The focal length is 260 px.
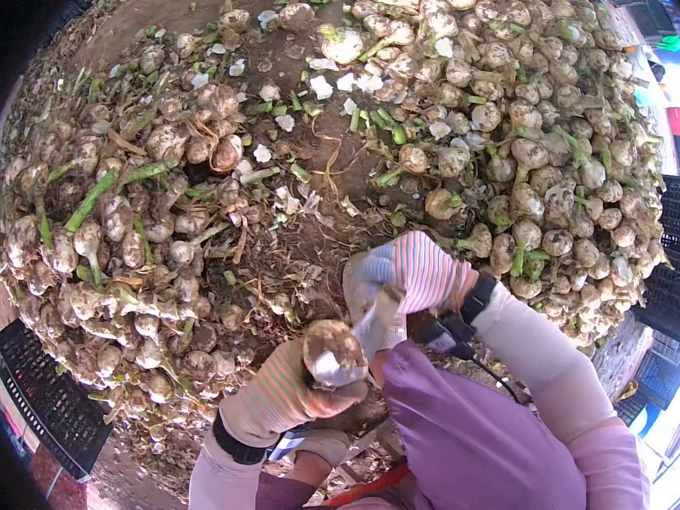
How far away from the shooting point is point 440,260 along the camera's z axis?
0.27 meters

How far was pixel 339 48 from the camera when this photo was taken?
31.1cm

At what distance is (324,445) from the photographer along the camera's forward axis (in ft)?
1.44

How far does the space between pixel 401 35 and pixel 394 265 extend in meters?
0.36

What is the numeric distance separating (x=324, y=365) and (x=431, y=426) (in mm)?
117

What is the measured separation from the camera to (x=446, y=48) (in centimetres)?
28.3

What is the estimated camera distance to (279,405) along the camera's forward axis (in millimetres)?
185

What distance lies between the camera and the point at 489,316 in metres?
0.24

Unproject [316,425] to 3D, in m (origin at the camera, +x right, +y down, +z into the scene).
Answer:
(-0.059, 0.358, 0.469)

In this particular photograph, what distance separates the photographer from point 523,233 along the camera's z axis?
1.124 feet

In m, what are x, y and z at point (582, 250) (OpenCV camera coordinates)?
(0.392, -0.013, 0.289)

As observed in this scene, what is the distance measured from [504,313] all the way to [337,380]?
0.631ft

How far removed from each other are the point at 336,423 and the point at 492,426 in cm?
43.3

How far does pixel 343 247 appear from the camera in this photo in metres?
0.41

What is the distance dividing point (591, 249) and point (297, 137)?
518 millimetres

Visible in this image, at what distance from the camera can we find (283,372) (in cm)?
19.7

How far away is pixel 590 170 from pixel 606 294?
0.788 ft

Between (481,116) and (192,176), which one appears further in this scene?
(192,176)

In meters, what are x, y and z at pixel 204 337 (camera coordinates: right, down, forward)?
(-0.214, 0.124, 0.355)
